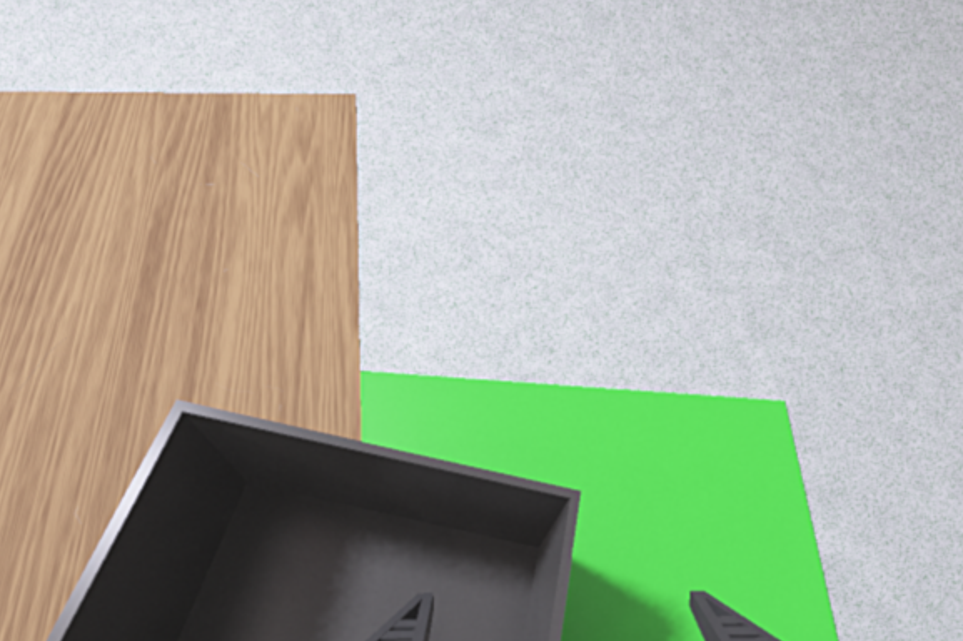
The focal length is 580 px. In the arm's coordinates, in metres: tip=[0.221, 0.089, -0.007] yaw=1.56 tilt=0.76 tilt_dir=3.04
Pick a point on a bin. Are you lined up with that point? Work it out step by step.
Bin: at (281, 601)
Spot straight below the gripper: (538, 618)
Offset right in the image ≈ -0.073 m
Offset up in the image ≈ 0.004 m
Image right, in the arm's axes = (cos(yaw), sin(yaw)) = (cos(1.56), sin(1.56)) = (0.011, 1.000)
Image up, in the arm's axes = (-sin(yaw), cos(yaw)) = (-1.000, 0.011)
Move = offset right × image right + offset up × image up = -0.073 × (0.011, 1.000) + 0.004 × (-1.000, 0.011) = (-0.005, -0.073) m
New position = tip + move = (0.221, 0.089) + (-0.005, -0.073) = (0.216, 0.016) m
Length of the move = √((-0.005)² + (-0.073)²) = 0.073 m
Lined up (within 0.02 m)? 0.073 ≥ 0.02, so no
